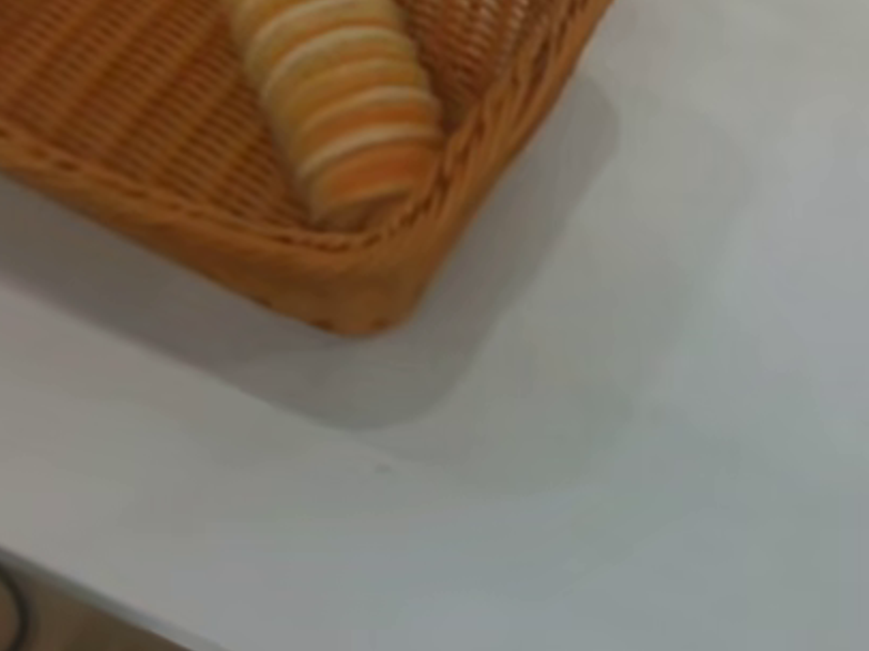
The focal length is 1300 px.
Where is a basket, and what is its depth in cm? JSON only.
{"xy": [180, 138], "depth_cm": 52.3}
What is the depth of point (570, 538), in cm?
46.2
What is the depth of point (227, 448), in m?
0.471
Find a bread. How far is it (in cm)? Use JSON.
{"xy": [330, 73], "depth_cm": 47.7}
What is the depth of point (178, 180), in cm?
51.3
